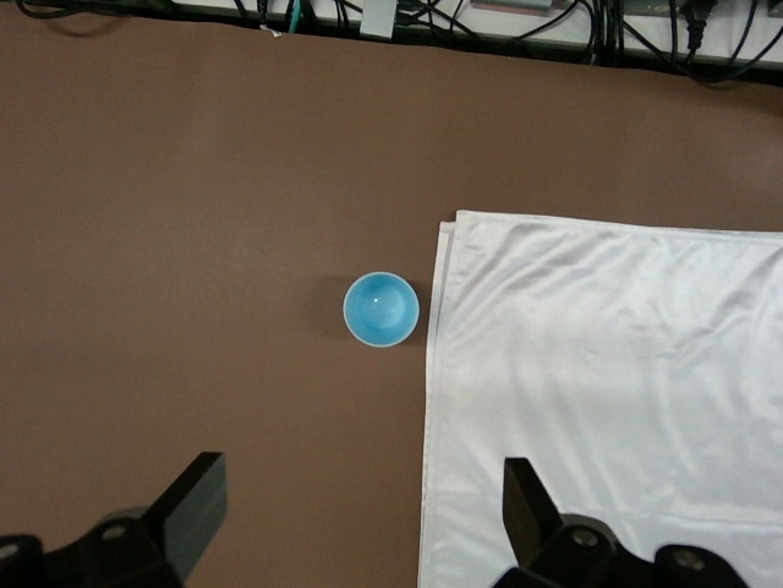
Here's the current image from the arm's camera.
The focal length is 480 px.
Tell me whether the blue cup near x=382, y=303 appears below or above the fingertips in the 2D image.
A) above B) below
A

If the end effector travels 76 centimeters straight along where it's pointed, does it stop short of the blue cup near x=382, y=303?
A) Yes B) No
B

